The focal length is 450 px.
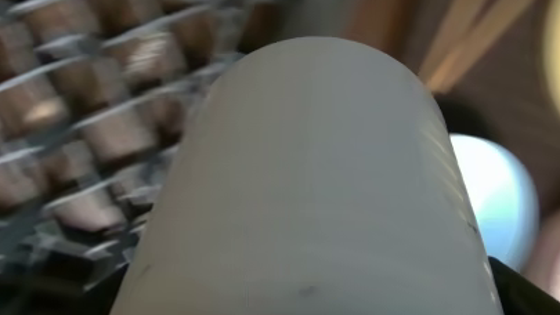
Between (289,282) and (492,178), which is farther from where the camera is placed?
(492,178)

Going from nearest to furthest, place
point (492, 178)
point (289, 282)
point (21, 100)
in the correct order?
point (289, 282)
point (21, 100)
point (492, 178)

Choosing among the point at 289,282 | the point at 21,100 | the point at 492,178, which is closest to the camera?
the point at 289,282

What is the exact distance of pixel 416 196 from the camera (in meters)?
0.076

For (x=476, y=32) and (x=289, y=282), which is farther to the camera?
(x=476, y=32)

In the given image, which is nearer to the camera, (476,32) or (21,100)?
(21,100)

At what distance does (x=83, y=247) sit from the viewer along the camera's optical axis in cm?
29.4

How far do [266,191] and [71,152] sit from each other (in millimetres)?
253

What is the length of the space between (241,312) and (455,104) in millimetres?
314

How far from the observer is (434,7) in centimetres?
31.6

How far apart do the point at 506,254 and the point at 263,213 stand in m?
0.304

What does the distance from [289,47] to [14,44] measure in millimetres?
234

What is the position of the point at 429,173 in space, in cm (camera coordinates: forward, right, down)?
(8.3, 2.8, 0.3)

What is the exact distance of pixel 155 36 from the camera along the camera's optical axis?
28.2 centimetres

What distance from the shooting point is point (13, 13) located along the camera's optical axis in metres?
0.266

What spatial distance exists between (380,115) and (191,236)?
43 mm

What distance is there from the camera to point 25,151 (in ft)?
0.923

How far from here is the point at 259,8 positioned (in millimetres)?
292

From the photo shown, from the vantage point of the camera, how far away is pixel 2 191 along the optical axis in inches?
11.36

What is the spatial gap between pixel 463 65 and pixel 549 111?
3.45 inches

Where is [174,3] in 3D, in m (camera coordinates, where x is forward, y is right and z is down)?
(0.282, -0.066, -0.098)

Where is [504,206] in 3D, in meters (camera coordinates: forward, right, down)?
(0.320, 0.163, 0.035)

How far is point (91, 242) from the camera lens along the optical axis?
29.7 centimetres
